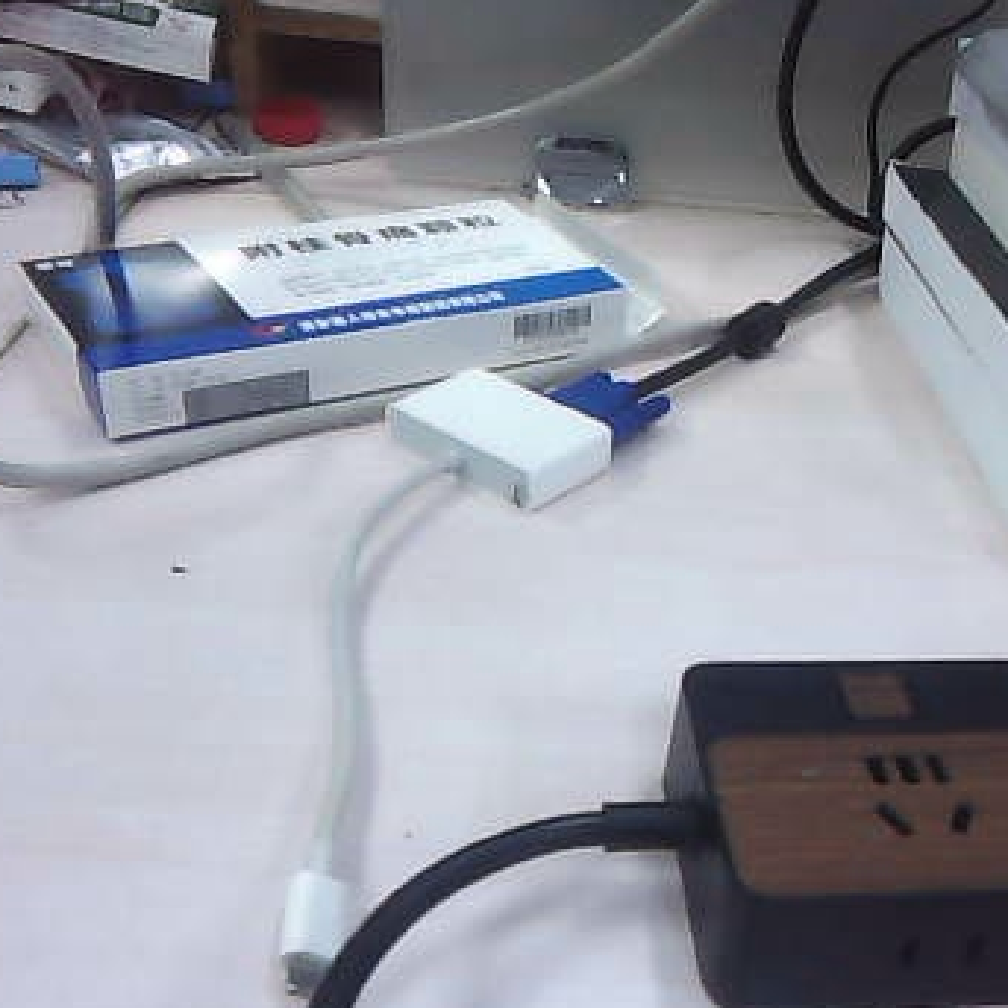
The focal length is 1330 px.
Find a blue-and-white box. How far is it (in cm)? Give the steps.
Position in the image: (198, 330)
Endpoints: (73, 349), (605, 267)
Apparent span = √((605 − 73)² + (349 − 267)²) = 538 px
Real span ≈ 18.9 cm
Depth = focal length × real span ÷ apparent span = 1330 × 18.9 ÷ 538 = 46.7 cm
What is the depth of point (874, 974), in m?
0.254
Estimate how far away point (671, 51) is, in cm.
58.5
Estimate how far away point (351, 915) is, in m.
0.272
